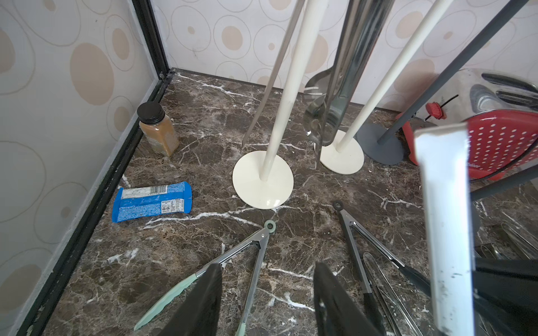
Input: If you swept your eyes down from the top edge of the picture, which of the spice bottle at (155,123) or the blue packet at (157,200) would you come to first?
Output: the spice bottle
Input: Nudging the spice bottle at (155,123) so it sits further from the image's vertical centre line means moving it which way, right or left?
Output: left
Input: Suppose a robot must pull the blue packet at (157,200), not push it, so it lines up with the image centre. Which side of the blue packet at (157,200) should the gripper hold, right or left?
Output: right
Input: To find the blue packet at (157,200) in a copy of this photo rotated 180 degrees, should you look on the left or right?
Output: right
